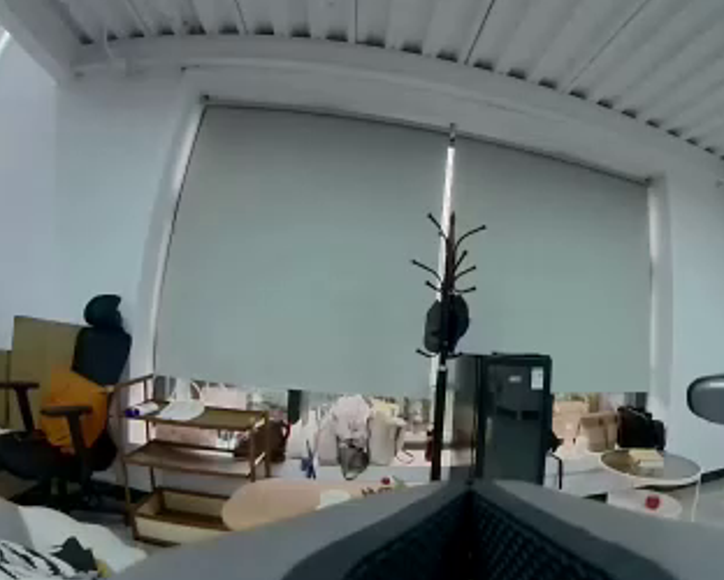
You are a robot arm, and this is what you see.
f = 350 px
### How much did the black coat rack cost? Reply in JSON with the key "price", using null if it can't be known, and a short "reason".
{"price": null, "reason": "The photo doesn't show what the coat rack cost."}

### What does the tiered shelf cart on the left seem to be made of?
Brown wood, it seems

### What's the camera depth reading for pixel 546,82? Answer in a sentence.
Seen from the camera, pixel 546,82 lies at a depth of 2.13m.

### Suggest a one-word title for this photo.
Indoors

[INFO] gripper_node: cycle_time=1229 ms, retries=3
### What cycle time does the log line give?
1229 ms

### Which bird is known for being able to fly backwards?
The hummingbird

